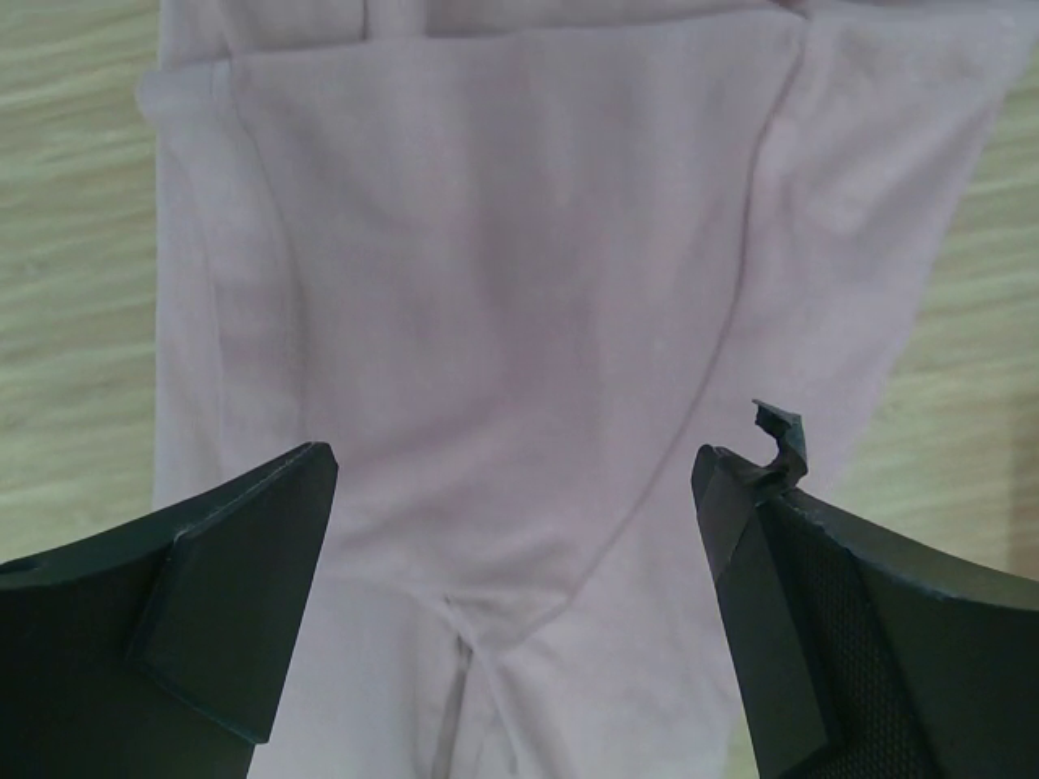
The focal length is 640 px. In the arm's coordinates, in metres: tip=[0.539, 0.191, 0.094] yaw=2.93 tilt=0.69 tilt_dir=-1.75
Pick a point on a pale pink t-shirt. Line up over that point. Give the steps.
Pale pink t-shirt: pixel (499, 247)
Going straight down, the gripper lands at: (518, 409)
Error right in the picture: about -0.006 m
Error up in the picture: about 0.053 m
Picture right, in the arm's axes = (cos(yaw), sin(yaw)) = (cos(2.93), sin(2.93)) = (-0.978, 0.210)
Picture up, in the arm's axes = (-sin(yaw), cos(yaw)) = (-0.210, -0.978)
Move = error right * picture right + error up * picture up = -0.006 * (-0.978, 0.210) + 0.053 * (-0.210, -0.978) = (-0.005, -0.053) m
New position = tip + move = (0.539, 0.191) + (-0.005, -0.053) = (0.534, 0.138) m
Distance to move = sqrt((-0.005)^2 + (-0.053)^2) = 0.053 m
Lined up before the move (within 0.02 m)? 0.053 >= 0.02, so no
